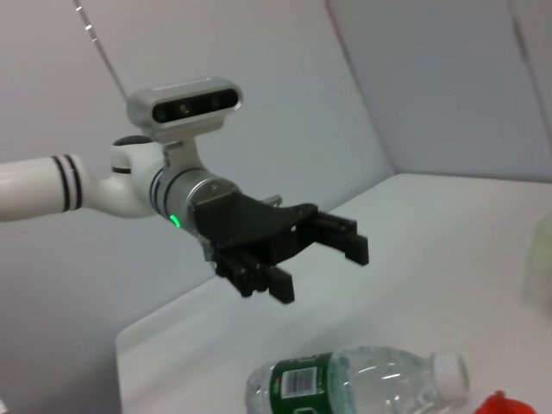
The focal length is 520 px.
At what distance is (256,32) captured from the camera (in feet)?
3.004

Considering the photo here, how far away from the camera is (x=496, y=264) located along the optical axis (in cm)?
56.0

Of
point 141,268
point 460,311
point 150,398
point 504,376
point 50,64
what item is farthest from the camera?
point 141,268

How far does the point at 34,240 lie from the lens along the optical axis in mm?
825

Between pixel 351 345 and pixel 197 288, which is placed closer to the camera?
pixel 351 345

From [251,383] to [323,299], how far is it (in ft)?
0.712

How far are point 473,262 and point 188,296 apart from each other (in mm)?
489

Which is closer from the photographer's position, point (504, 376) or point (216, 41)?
point (504, 376)

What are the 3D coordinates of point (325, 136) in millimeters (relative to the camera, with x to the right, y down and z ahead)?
(83, -135, 984)

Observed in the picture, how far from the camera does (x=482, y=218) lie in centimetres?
67.7

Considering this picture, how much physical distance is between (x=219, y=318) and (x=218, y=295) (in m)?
0.089

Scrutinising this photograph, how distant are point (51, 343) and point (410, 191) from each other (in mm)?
643

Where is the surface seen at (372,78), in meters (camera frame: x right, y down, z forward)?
(0.164, -0.234, 0.947)

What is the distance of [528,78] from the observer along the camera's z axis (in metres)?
0.649

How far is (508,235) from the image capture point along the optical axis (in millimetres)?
609

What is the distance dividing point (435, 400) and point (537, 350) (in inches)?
3.83

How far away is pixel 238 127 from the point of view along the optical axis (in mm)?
922

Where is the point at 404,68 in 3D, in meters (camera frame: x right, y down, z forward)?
(0.199, -0.227, 0.853)

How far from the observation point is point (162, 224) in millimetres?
893

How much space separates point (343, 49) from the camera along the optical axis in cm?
97.7

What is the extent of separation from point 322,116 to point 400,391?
0.659m

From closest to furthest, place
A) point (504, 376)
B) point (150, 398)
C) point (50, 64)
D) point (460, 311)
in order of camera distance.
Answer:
point (504, 376) < point (460, 311) < point (150, 398) < point (50, 64)

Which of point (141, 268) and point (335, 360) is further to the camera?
point (141, 268)
